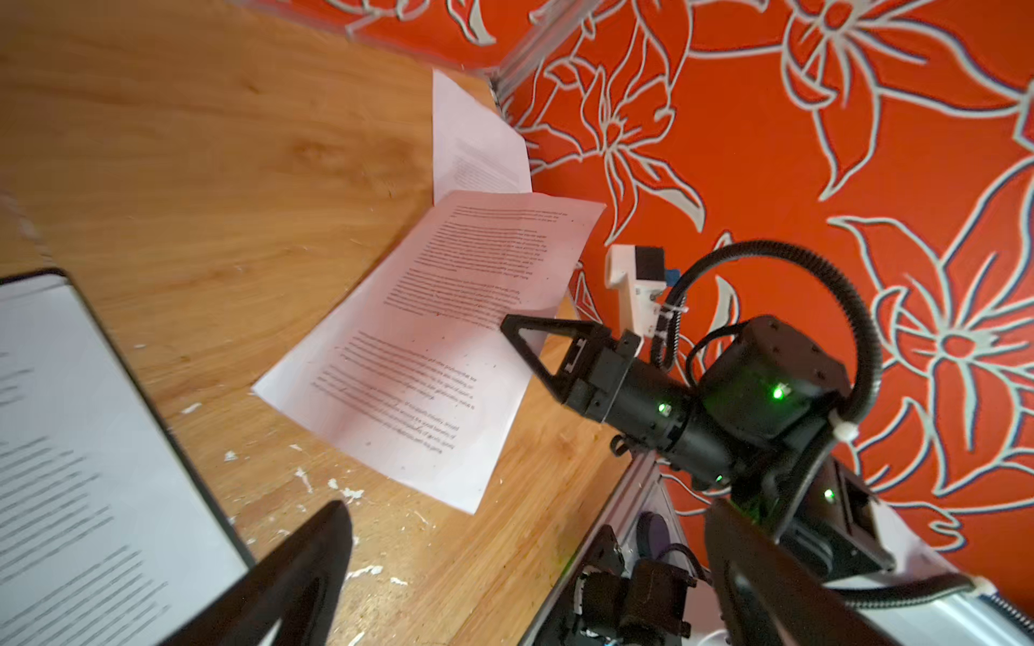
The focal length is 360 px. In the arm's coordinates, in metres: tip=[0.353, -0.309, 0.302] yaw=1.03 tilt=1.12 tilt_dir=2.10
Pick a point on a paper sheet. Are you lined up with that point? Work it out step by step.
Paper sheet: at (404, 380)
Going straight down, the gripper lands at: (253, 507)
Gap right in the image: about 0.075 m
Gap up in the image: about 0.094 m
Image right, in the arm's axes = (cos(yaw), sin(yaw)) = (cos(1.03), sin(1.03)) = (0.515, 0.857)
Image up, in the arm's axes = (-sin(yaw), cos(yaw)) = (-0.857, 0.515)
Move = gap right * image right + gap up * image up = 0.075 * (0.515, 0.857) + 0.094 * (-0.857, 0.515) = (-0.042, 0.113) m
New position = tip + move = (0.353, -0.309) + (-0.042, 0.113) = (0.311, -0.196) m
Length of the move = sqrt((-0.042)^2 + 0.113^2) = 0.121 m
Lined up (within 0.02 m)? 0.121 >= 0.02, so no
